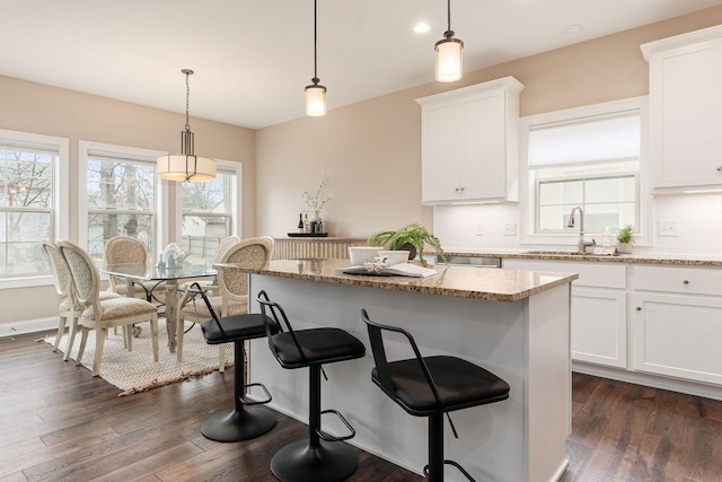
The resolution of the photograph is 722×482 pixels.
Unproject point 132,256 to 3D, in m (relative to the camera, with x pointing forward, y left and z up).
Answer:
(4.66, 2.53, -0.18)

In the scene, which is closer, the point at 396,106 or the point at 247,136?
the point at 396,106

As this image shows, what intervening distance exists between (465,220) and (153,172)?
408cm

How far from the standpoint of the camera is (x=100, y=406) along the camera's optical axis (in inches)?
104

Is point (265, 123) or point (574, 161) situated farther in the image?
point (265, 123)

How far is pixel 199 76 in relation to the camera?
441 centimetres

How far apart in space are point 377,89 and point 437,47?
2.89 m

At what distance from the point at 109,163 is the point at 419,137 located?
379 cm

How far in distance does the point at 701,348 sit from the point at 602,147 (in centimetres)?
175

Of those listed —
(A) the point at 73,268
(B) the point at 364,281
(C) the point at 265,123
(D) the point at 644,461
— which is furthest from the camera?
(C) the point at 265,123

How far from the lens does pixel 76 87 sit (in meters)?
4.72

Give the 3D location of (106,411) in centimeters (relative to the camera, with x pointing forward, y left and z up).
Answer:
(258, 156, -105)

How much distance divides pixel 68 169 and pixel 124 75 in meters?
1.33

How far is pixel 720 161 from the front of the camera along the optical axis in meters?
2.82

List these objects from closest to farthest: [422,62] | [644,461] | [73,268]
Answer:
[644,461] < [73,268] < [422,62]

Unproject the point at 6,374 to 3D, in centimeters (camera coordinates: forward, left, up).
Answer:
(321, 271, -102)

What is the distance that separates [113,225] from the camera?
525 cm

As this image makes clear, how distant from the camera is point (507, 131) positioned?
12.3 ft

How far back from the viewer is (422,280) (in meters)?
1.69

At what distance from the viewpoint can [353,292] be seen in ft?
6.99

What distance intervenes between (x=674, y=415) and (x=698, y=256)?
3.88 feet

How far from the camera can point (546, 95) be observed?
381 cm

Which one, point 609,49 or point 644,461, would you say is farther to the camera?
point 609,49
